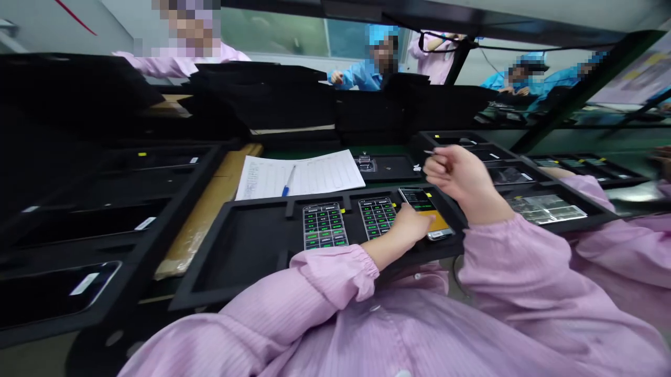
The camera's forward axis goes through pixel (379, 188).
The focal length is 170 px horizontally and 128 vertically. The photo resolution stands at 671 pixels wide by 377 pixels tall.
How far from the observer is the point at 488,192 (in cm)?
21.0

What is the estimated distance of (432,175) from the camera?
0.806 feet

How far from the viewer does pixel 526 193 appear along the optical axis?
0.377m

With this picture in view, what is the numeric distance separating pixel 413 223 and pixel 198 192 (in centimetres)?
46.1

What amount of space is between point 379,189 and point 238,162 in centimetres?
41.4

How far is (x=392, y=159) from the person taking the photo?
560mm

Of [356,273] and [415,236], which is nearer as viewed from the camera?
[356,273]

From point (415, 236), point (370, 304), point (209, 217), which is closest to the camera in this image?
point (415, 236)

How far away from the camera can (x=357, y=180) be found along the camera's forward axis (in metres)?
0.431

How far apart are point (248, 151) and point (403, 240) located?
0.569 m

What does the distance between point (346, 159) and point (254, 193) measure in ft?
0.853

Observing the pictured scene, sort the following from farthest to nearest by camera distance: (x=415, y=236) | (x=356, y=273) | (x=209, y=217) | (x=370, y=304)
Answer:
(x=209, y=217) > (x=370, y=304) > (x=415, y=236) > (x=356, y=273)

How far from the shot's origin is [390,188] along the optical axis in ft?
1.360

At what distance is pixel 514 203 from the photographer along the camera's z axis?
0.343m

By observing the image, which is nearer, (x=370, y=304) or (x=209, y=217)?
(x=370, y=304)

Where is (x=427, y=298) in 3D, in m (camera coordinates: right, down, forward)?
(0.078, 0.235, 0.269)

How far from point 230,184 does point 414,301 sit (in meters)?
0.500

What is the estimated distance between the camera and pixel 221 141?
1.517ft

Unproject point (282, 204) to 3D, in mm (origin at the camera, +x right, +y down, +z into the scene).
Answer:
(-209, 45, 360)

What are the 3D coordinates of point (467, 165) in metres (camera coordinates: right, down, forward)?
(0.112, -0.038, 0.211)

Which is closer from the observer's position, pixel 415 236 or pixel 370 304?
pixel 415 236

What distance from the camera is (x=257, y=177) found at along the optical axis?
1.429 ft

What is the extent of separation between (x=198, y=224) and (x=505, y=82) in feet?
7.031
